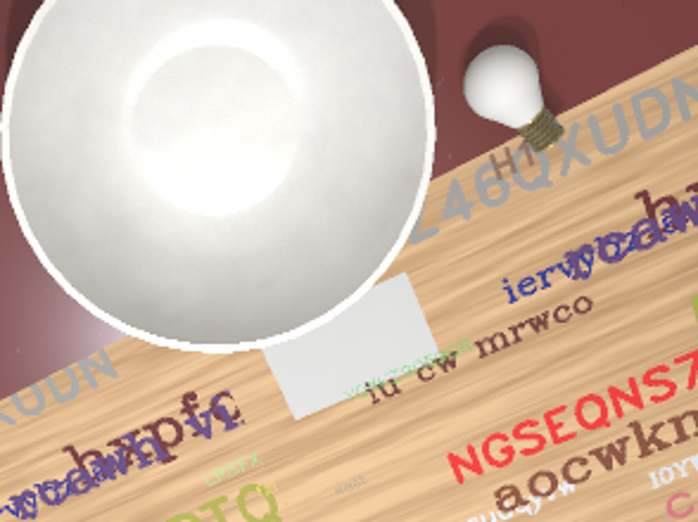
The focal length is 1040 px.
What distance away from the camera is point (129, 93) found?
1.323ft

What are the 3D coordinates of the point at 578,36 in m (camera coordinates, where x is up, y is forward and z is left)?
(0.085, 0.428, -0.086)

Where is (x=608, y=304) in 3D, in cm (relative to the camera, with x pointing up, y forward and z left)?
(-2.0, 46.3, -10.9)

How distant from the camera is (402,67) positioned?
0.387 m

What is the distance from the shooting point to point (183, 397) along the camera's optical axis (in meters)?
0.446

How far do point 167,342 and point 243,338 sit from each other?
0.097ft

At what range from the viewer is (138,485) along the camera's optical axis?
0.455m

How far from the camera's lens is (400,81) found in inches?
15.39

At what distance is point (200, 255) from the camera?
0.420 metres

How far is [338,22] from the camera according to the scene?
39.3 cm

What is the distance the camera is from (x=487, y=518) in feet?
1.590
